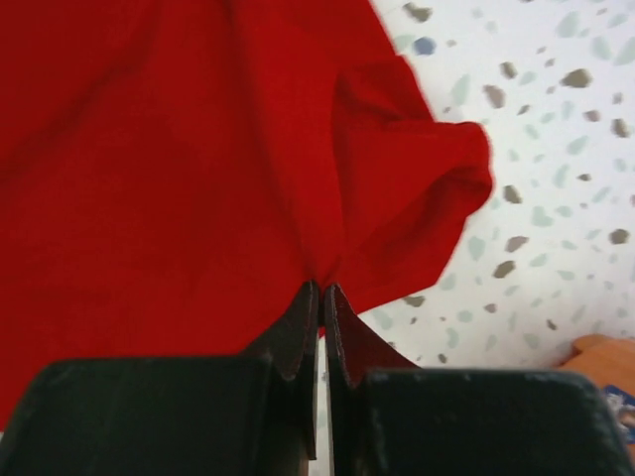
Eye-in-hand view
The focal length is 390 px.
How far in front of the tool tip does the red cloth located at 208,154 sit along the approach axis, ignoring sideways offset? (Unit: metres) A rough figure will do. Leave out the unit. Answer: 0.13
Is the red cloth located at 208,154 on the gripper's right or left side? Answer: left
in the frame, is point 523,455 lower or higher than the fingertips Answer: lower
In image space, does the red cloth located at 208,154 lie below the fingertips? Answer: no
